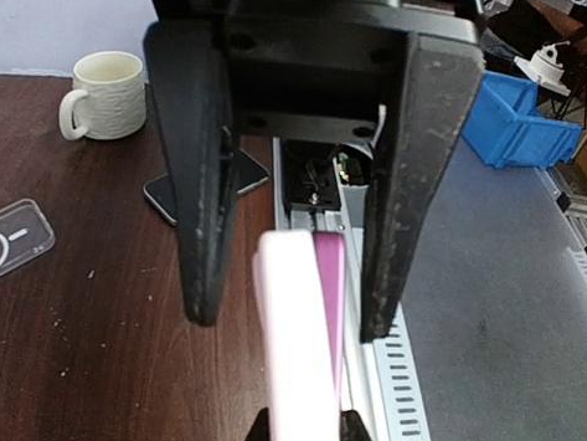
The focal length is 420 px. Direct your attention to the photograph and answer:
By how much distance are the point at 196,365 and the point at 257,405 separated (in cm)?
6.1

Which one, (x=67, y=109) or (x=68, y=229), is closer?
(x=68, y=229)

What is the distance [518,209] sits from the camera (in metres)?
0.595

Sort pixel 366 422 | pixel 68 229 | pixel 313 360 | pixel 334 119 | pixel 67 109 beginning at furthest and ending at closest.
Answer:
pixel 67 109 > pixel 68 229 > pixel 366 422 > pixel 334 119 > pixel 313 360

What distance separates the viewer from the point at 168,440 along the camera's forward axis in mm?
284

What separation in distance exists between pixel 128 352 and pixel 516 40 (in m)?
1.228

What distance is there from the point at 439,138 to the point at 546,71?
1265mm

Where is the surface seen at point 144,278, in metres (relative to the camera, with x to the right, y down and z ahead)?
(-0.142, 0.056, 0.380)

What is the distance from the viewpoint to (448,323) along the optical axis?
16.41 inches

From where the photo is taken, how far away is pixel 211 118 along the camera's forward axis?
101mm

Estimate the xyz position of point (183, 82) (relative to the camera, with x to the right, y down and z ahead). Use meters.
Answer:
(-0.028, -0.035, 0.100)

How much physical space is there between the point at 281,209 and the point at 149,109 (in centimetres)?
25.6

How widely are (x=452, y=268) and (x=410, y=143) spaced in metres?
0.415

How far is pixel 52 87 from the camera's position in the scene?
560mm

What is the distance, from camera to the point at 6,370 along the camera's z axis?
28.2 centimetres

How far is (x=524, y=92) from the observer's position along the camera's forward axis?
720 millimetres

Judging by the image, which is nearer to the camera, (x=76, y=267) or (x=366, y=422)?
(x=366, y=422)

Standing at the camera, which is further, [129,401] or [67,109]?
[67,109]

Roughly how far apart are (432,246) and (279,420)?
0.462m

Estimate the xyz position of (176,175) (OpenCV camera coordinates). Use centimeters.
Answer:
(-2.9, -1.1, 10.1)

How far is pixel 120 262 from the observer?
15.18 inches

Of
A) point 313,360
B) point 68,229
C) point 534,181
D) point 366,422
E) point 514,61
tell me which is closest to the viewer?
point 313,360

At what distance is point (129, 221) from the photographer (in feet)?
1.388
